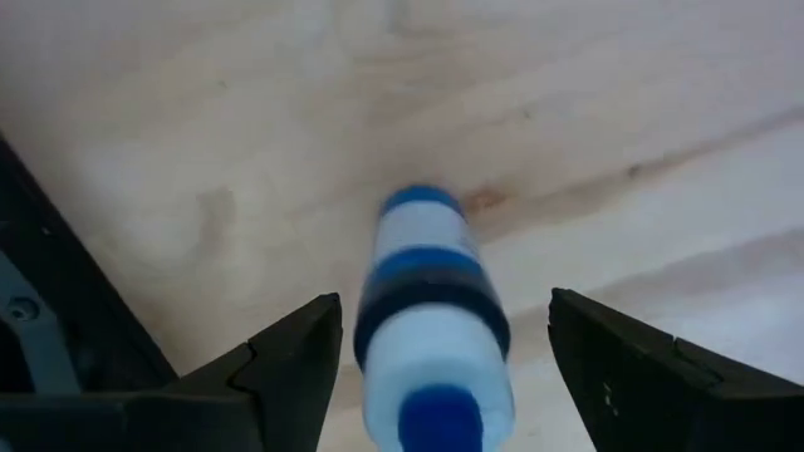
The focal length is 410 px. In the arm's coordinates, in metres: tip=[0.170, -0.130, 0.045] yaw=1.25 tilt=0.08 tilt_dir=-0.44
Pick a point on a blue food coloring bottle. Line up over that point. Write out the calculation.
Blue food coloring bottle: pixel (430, 322)
Spot straight below the gripper: (442, 300)
Gap right in the picture ≈ -0.004 m
Gap up in the picture ≈ 0.010 m (measured parallel to the ground, though from here the point appears below the landing spot)
Picture right, in the arm's axes = (cos(yaw), sin(yaw)) = (cos(1.25), sin(1.25)) = (0.315, 0.949)
Picture up, in the arm's axes = (-sin(yaw), cos(yaw)) = (-0.949, 0.315)
Move = gap right × picture right + gap up × picture up = -0.004 × (0.315, 0.949) + 0.010 × (-0.949, 0.315) = (-0.011, -0.001) m
Target = tip + move = (0.170, -0.130) + (-0.011, -0.001) = (0.159, -0.131) m
Distance to move = √((-0.011)² + (-0.001)²) = 0.011 m
Lined up before moving (within 0.02 m)? 0.011 < 0.02, so yes
